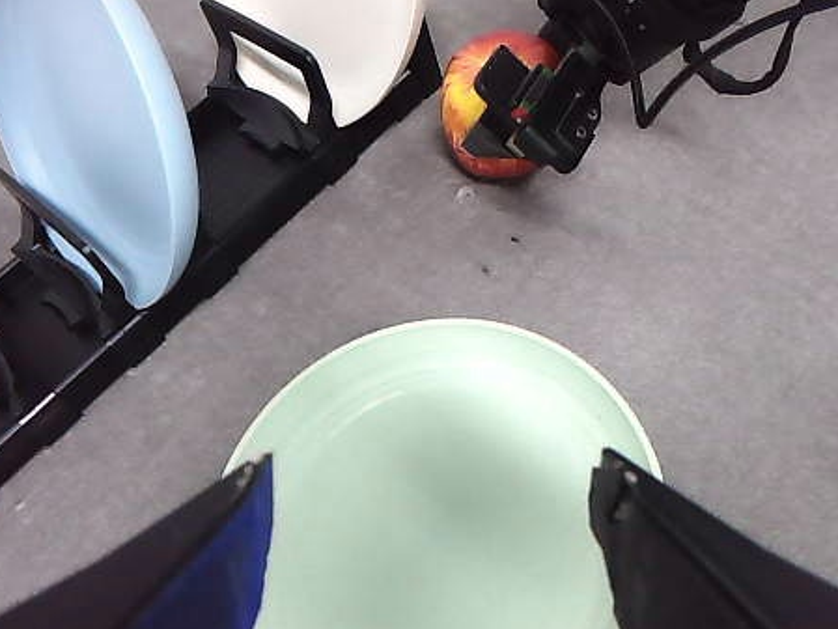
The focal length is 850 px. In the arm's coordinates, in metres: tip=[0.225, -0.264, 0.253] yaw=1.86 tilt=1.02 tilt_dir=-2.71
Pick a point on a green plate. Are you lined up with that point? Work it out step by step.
Green plate: at (435, 620)
Spot straight below the gripper: below the image
Gap right in the image ≈ -0.055 m
Gap up in the image ≈ 0.052 m
Image right, in the arm's axes = (cos(yaw), sin(yaw)) = (cos(1.86), sin(1.86)) = (-0.285, 0.958)
Image up, in the arm's axes = (-sin(yaw), cos(yaw)) = (-0.958, -0.285)
Move = gap right · image right + gap up · image up = -0.055 · (-0.285, 0.958) + 0.052 · (-0.958, -0.285) = (-0.034, -0.068) m
Goal = tip + move = (0.225, -0.264) + (-0.034, -0.068) = (0.191, -0.332) m
Length of the move = √((-0.034)² + (-0.068)²) = 0.076 m
Lined up (within 0.02 m)? 0.076 ≥ 0.02, so no
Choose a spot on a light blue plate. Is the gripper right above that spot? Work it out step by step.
Light blue plate: at (88, 112)
Spot straight below the gripper: below the image
Gap right in the image ≈ -0.223 m
Gap up in the image ≈ 0.304 m
Image right, in the arm's axes = (cos(yaw), sin(yaw)) = (cos(1.86), sin(1.86)) = (-0.285, 0.958)
Image up, in the arm's axes = (-sin(yaw), cos(yaw)) = (-0.958, -0.285)
Move = gap right · image right + gap up · image up = -0.223 · (-0.285, 0.958) + 0.304 · (-0.958, -0.285) = (-0.228, -0.300) m
Goal = tip + move = (0.225, -0.264) + (-0.228, -0.300) = (-0.003, -0.564) m
Length of the move = √((-0.228)² + (-0.300)²) = 0.377 m
Lined up (within 0.02 m)? 0.377 ≥ 0.02, so no
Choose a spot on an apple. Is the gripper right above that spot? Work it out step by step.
Apple: at (456, 111)
Spot straight below the gripper: below the image
Gap right in the image ≈ -0.026 m
Gap up in the image ≈ 0.294 m
Image right, in the arm's axes = (cos(yaw), sin(yaw)) = (cos(1.86), sin(1.86)) = (-0.285, 0.958)
Image up, in the arm's axes = (-sin(yaw), cos(yaw)) = (-0.958, -0.285)
Move = gap right · image right + gap up · image up = -0.026 · (-0.285, 0.958) + 0.294 · (-0.958, -0.285) = (-0.274, -0.109) m
Goal = tip + move = (0.225, -0.264) + (-0.274, -0.109) = (-0.049, -0.373) m
Length of the move = √((-0.274)² + (-0.109)²) = 0.295 m
Lined up (within 0.02 m)? 0.295 ≥ 0.02, so no
